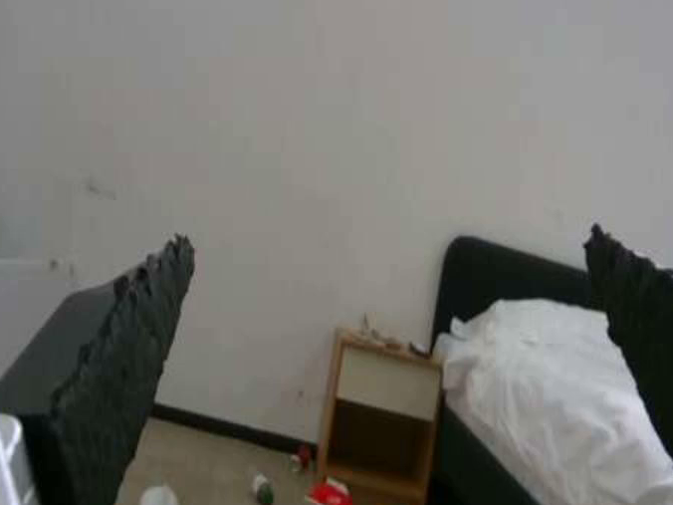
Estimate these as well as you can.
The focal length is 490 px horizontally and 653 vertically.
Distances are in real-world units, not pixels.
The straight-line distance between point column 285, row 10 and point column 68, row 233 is 1.1 m.
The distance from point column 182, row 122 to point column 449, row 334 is 1.3 m.
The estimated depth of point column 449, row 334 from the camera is 2.1 m.
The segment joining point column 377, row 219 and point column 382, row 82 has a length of 0.4 m.
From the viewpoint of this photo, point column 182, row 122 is 2.0 m away.
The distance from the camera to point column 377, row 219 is 2.1 m.
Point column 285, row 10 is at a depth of 2.0 m.
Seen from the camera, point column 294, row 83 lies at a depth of 2.0 m.
